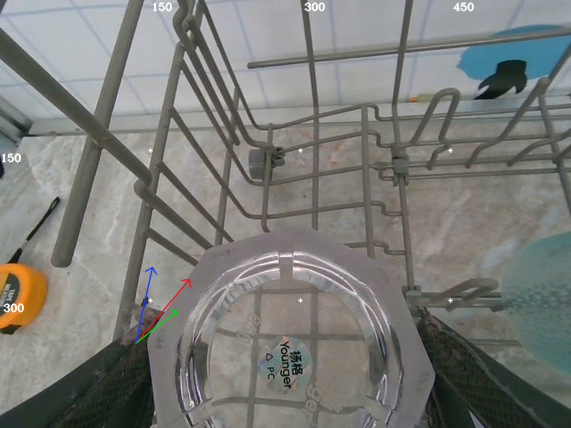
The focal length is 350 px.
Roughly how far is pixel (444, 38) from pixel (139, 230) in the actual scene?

0.292 m

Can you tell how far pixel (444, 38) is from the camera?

0.292 m

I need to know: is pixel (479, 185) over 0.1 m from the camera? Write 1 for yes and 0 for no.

1

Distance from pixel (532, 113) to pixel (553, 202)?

0.091 m

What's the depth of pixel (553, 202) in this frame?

0.270 m

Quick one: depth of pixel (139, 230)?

0.134 m

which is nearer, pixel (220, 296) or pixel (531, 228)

pixel (220, 296)

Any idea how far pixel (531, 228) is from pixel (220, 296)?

0.270 m

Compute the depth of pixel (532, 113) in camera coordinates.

0.310 m

